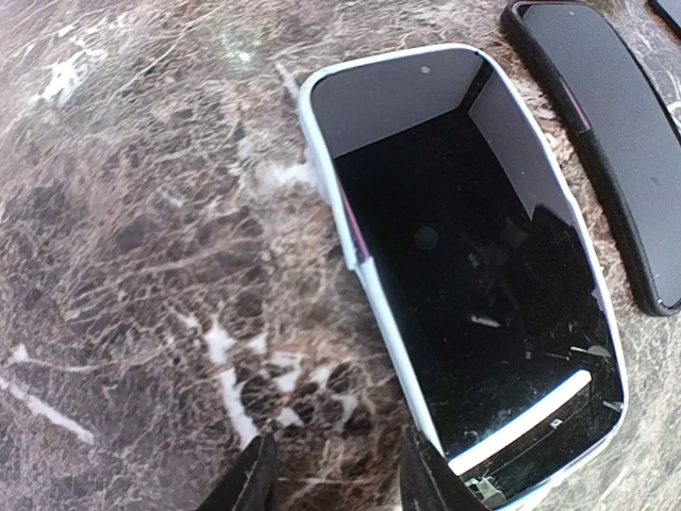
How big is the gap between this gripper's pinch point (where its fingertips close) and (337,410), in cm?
1.2

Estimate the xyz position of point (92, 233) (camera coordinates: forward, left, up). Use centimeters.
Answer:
(10.3, 7.9, 0.8)

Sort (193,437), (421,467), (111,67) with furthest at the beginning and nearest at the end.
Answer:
(111,67), (193,437), (421,467)

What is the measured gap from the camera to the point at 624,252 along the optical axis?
11.1cm

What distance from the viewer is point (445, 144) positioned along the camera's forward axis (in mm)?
107

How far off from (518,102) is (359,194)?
6.8cm

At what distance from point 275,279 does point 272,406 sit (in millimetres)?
37

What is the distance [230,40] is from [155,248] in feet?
0.27

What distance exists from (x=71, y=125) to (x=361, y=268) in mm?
121

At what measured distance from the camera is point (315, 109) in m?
0.10

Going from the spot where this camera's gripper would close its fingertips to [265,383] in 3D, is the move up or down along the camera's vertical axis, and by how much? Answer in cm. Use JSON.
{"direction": "up", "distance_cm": 1.8}

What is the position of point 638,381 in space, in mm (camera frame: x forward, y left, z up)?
(105, -125, -50)

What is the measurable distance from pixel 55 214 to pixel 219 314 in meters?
0.07

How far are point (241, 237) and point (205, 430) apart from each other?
5.9 centimetres

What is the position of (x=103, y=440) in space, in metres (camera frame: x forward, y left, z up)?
(0.092, 0.073, -0.059)

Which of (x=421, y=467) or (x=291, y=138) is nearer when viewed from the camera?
(x=421, y=467)

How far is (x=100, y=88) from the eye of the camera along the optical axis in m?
0.11

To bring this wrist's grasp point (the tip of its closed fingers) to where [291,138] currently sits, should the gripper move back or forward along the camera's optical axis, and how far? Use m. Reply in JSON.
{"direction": "forward", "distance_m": 0.020}

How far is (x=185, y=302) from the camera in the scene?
0.334 ft

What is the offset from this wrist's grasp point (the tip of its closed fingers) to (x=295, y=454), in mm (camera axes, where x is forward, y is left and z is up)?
(3, 13, -3)

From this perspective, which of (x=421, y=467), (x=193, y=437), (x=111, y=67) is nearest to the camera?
(x=421, y=467)

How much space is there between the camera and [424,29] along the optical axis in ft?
0.41

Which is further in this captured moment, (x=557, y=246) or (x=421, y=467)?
(x=557, y=246)

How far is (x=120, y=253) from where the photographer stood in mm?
103

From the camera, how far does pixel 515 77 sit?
0.12 m

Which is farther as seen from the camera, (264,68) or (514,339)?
(264,68)

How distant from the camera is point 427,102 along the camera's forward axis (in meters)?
0.11
